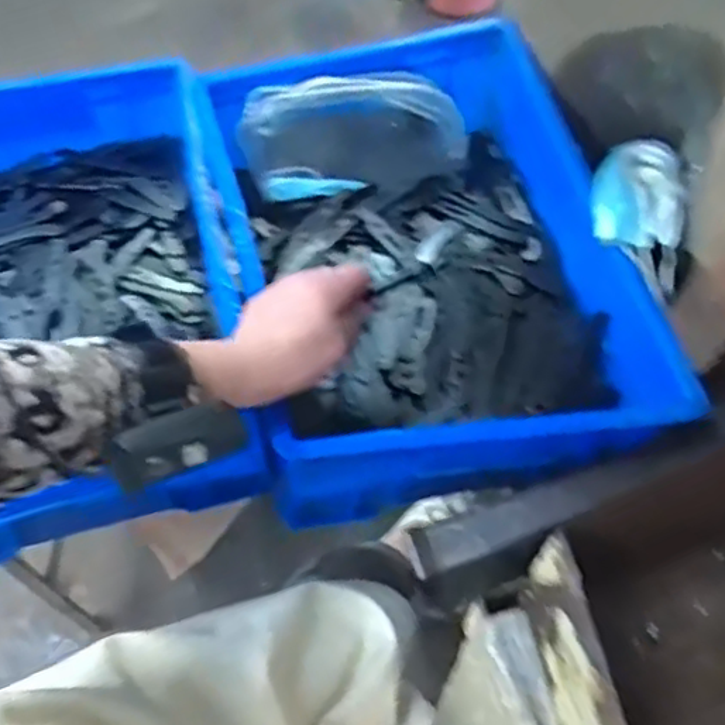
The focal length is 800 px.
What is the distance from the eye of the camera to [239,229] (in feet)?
2.296

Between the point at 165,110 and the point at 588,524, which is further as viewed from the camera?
the point at 165,110

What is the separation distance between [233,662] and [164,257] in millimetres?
369

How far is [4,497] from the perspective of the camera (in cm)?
37.9

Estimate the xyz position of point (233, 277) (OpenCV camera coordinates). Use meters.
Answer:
(-0.114, -0.075, 0.697)

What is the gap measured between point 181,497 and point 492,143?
1.604 feet

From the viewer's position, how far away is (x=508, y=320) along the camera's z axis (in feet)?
2.249

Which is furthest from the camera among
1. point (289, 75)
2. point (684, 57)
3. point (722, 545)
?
point (289, 75)

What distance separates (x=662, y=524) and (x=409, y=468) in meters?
0.185

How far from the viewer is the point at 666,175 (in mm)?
601

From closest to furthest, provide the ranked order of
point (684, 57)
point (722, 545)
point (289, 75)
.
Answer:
point (684, 57) → point (722, 545) → point (289, 75)

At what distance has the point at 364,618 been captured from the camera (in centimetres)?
60.4

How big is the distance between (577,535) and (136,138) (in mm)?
552

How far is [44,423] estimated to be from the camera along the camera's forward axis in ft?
1.234

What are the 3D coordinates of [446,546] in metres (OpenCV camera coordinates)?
(0.061, 0.133, 0.577)

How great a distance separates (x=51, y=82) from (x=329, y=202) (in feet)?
0.893

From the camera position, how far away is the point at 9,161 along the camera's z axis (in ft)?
2.475

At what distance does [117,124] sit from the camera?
0.768 m

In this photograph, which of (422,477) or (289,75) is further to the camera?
(289,75)

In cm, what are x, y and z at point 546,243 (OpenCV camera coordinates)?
(16.0, -10.4, 70.5)

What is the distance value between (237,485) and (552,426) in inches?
9.52

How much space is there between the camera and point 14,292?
0.692 meters
